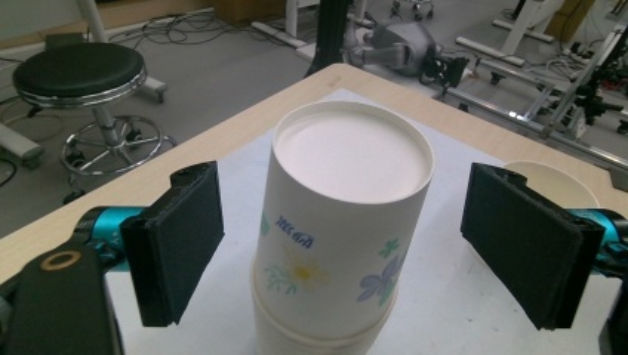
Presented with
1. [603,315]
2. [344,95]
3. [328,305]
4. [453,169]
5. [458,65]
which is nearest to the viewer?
[328,305]

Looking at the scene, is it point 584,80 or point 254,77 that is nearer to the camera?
point 584,80

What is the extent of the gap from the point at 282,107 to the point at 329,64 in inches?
34.54

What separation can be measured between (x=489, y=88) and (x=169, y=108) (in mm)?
1797

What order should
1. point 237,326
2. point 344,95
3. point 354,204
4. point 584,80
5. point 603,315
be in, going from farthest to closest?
point 584,80
point 344,95
point 603,315
point 237,326
point 354,204

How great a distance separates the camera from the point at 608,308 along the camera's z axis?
0.268 meters

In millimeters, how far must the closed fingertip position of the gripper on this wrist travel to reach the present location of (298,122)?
32

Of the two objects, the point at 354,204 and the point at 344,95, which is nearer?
the point at 354,204

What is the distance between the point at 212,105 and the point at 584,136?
1842 millimetres

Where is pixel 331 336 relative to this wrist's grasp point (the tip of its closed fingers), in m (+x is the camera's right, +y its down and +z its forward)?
(-0.002, 0.061, 0.023)

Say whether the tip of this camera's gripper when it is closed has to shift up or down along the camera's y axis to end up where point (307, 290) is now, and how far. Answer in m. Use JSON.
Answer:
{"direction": "down", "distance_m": 0.034}

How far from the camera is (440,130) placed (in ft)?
1.519

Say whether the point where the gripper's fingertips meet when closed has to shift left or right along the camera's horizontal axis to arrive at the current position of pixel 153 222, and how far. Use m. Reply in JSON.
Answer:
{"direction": "left", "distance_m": 0.043}

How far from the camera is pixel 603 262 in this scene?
70 mm

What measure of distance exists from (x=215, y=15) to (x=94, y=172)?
1801 mm

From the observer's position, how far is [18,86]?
2.637 feet

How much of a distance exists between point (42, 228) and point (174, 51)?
6.209 ft

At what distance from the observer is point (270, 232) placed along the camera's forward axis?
0.379ft

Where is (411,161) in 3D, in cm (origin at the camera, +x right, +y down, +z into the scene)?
(3.2, -0.5, 10.7)

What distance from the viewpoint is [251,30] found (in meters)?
2.248

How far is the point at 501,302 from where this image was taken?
0.263 m

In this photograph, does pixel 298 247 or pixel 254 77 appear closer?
pixel 298 247

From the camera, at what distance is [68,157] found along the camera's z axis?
112.8 centimetres

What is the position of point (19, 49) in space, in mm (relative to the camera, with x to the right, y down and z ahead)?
(-1549, -674, 1684)

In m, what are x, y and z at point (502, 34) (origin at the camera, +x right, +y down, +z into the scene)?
(1.537, -1.163, 2.599)

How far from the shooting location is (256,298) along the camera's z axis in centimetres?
14.8

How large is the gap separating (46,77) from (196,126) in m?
0.621
